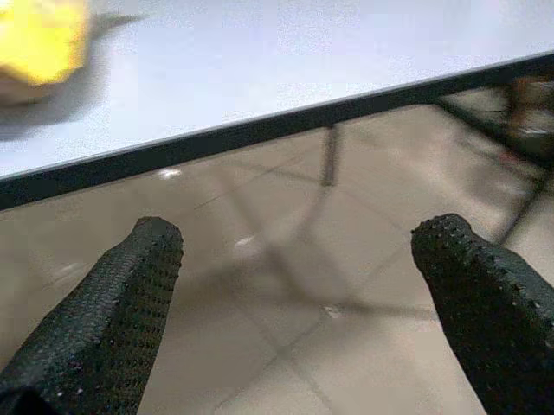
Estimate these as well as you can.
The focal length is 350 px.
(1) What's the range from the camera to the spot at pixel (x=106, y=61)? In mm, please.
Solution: approx. 223 millimeters
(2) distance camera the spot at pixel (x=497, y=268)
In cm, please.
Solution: approx. 7 centimeters
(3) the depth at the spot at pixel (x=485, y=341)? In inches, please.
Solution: approx. 3 inches
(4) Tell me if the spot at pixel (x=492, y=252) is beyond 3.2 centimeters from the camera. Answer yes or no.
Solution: yes
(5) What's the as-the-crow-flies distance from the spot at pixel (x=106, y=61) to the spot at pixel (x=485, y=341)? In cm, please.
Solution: approx. 24 centimeters
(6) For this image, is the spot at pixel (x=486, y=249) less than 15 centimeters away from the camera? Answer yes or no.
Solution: yes
